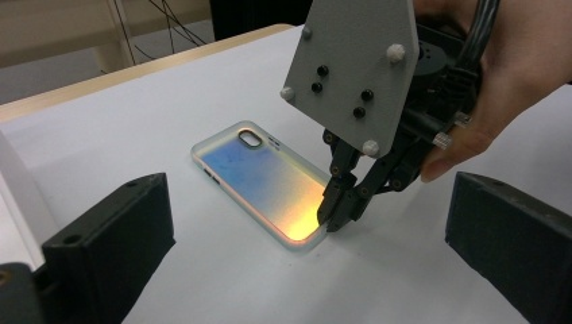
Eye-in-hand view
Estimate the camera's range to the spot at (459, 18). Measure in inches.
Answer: 5.7 in
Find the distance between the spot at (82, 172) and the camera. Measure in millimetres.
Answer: 267 mm
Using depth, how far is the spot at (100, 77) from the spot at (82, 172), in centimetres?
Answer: 26.1 cm
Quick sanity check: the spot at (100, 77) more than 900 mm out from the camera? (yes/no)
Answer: no
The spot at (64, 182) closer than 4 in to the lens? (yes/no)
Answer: no
